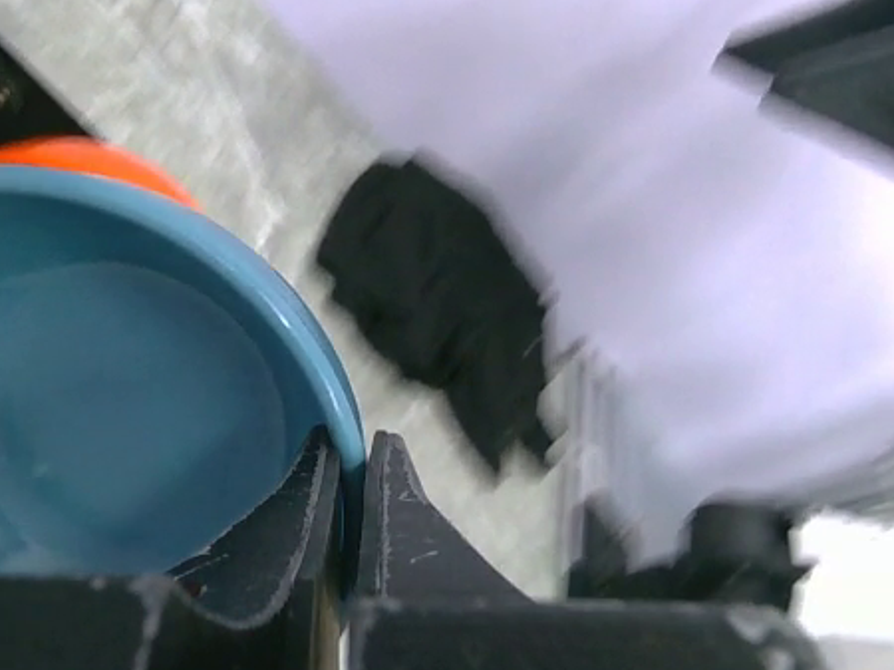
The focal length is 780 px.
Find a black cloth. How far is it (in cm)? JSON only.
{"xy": [430, 285], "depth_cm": 57.6}
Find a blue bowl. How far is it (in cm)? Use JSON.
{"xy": [32, 368], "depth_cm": 16.3}
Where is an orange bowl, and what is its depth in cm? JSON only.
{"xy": [100, 156], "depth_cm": 25.9}
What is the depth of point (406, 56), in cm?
63.4
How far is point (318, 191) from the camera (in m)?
0.552
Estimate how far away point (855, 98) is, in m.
0.304
